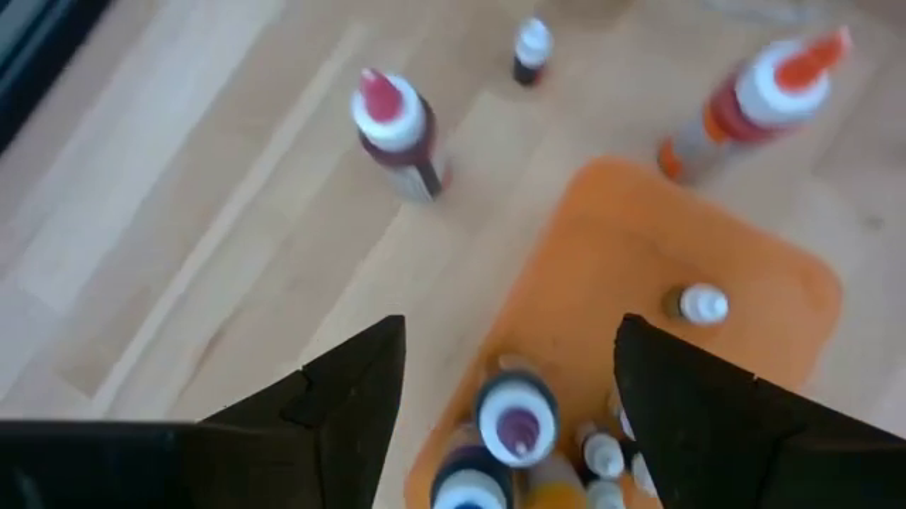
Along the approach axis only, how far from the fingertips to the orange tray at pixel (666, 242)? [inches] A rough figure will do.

Roughly 6 in

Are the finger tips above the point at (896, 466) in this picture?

Yes

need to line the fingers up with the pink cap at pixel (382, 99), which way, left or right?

Left

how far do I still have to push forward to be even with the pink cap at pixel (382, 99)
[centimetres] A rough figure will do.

Roughly 9 cm

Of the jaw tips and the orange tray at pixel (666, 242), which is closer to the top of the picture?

The orange tray at pixel (666, 242)

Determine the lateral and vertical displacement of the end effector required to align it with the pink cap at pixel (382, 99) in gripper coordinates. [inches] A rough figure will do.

Left: 2 in, up: 2 in

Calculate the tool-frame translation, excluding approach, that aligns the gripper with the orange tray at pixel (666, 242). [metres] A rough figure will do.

Right: 0.11 m, down: 0.03 m

